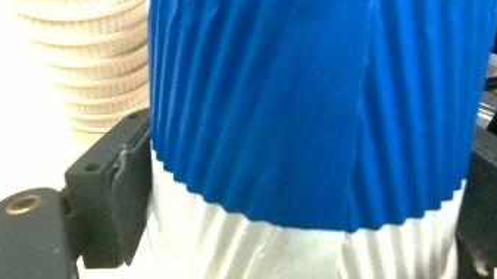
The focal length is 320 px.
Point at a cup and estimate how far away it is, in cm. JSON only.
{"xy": [315, 74], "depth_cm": 4.5}
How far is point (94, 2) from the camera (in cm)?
14.3
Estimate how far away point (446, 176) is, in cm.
5.4
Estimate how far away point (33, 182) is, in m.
0.183
